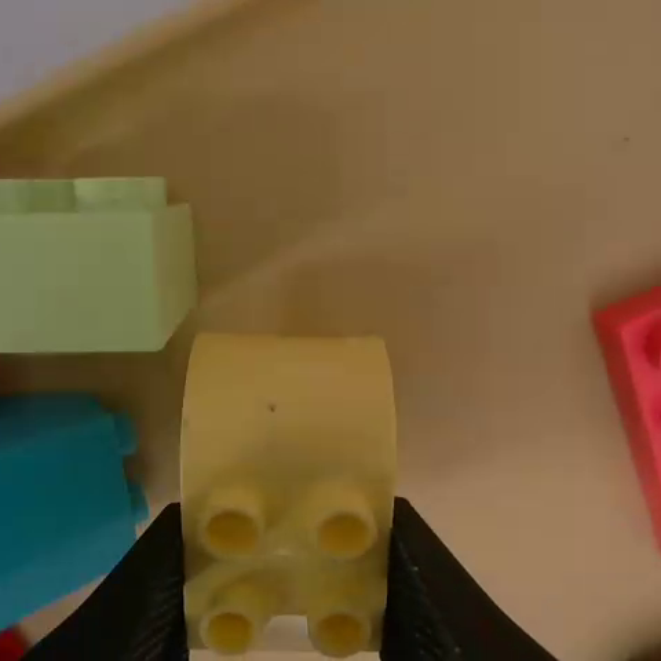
the block at (287, 416)_width (centimeters) = 3.1
the block at (287, 416) depth value (centimeters) = 8.1
